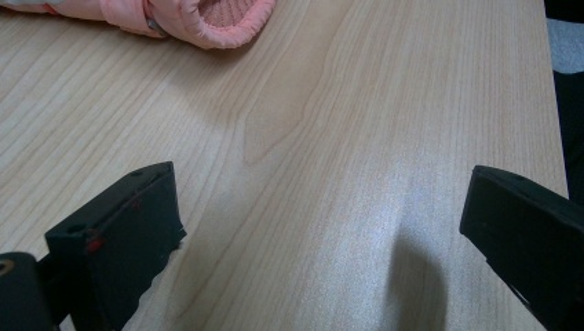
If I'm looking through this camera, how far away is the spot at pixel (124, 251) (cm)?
6.2 centimetres.
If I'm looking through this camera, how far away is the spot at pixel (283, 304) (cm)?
9.4 centimetres.
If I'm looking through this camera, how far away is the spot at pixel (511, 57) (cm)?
16.3 centimetres.
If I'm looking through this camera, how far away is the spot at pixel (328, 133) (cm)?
12.9 centimetres.
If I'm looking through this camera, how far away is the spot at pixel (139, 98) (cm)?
13.2 centimetres.
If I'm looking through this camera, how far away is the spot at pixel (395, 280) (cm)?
10.0 centimetres.
